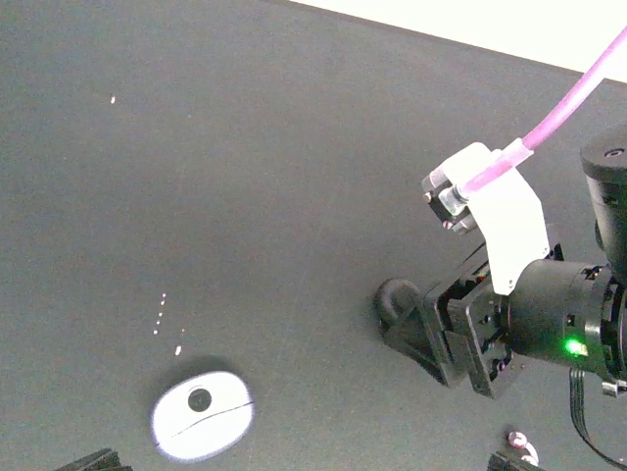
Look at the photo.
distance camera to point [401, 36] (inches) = 20.2
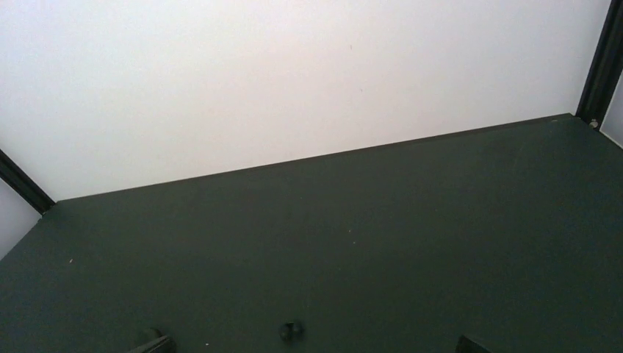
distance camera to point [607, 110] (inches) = 21.3
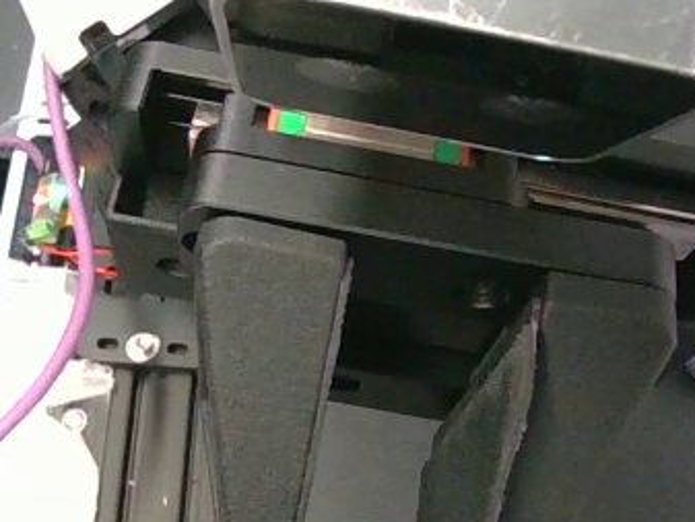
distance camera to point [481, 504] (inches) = 4.9
